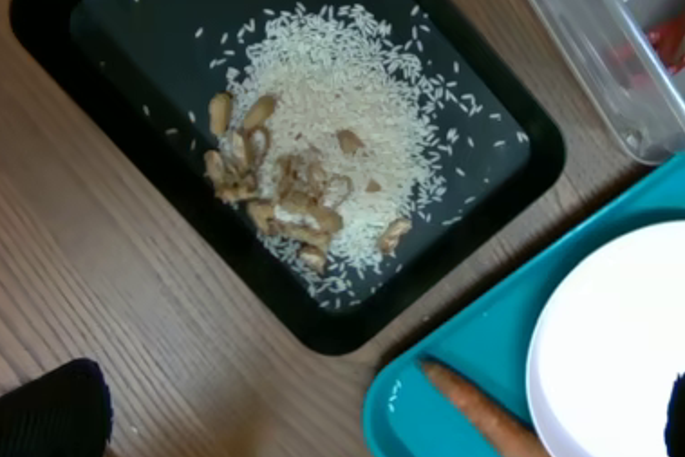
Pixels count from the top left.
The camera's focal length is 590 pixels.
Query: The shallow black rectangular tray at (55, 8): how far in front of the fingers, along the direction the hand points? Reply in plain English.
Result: Ignoring sideways offset, the shallow black rectangular tray at (55, 8) is ahead of the fingertips along the tool axis by 0.275 m.
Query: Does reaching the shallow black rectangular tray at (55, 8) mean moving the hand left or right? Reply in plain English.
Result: For alignment with the shallow black rectangular tray at (55, 8), the direction of travel is left.
